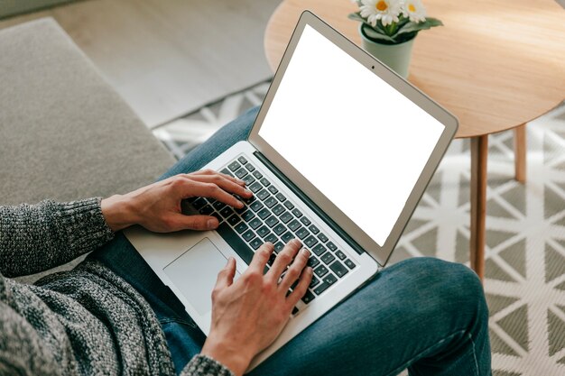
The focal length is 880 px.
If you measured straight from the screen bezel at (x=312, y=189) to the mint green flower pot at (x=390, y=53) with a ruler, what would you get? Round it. Roughly 29 cm
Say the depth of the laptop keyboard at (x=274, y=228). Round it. Roughly 131 cm
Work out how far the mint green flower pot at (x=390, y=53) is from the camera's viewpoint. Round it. Roughly 146 cm
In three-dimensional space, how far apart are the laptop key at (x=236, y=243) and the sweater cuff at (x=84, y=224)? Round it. Roughly 23 cm
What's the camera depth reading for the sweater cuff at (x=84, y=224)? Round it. Roughly 132 cm
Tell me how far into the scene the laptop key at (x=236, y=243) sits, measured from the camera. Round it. Roughly 130 cm
